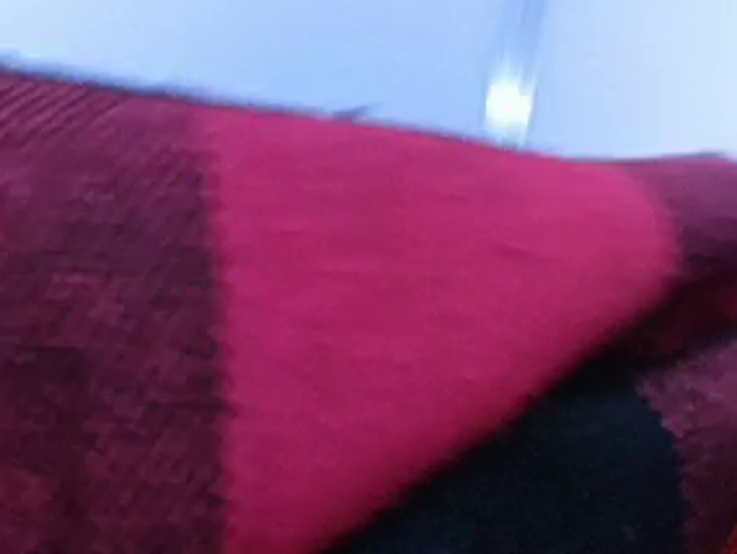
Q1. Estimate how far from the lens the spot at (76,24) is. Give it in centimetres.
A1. 66.6 centimeters

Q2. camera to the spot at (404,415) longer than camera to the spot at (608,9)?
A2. no

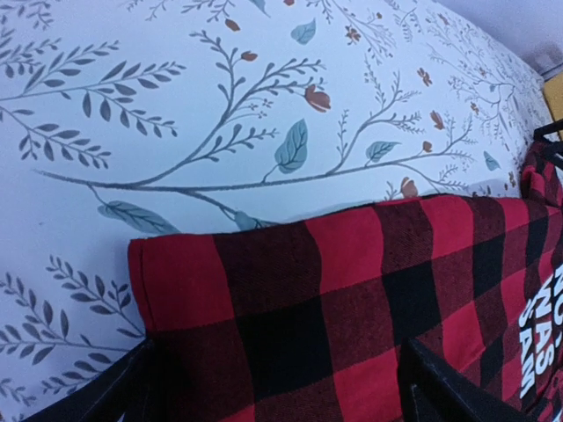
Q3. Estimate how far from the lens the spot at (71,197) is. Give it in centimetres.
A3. 9.5 centimeters

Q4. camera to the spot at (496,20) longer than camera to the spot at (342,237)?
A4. yes

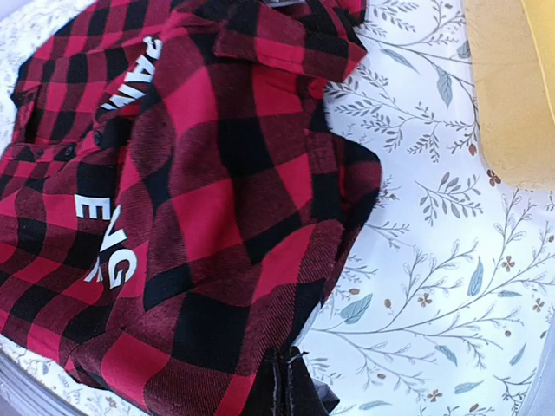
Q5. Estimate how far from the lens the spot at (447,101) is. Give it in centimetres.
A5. 22.1 centimeters

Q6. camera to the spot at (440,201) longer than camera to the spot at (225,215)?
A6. yes

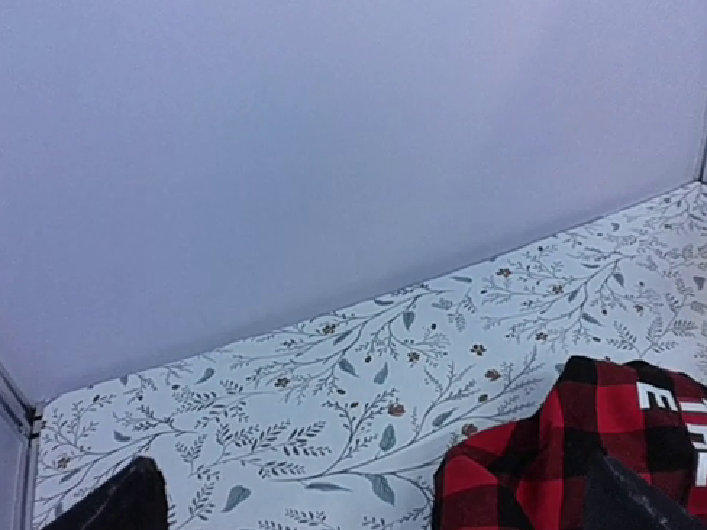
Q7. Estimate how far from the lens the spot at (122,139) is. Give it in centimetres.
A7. 43.0 centimeters

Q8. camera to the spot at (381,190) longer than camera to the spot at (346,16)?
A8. yes

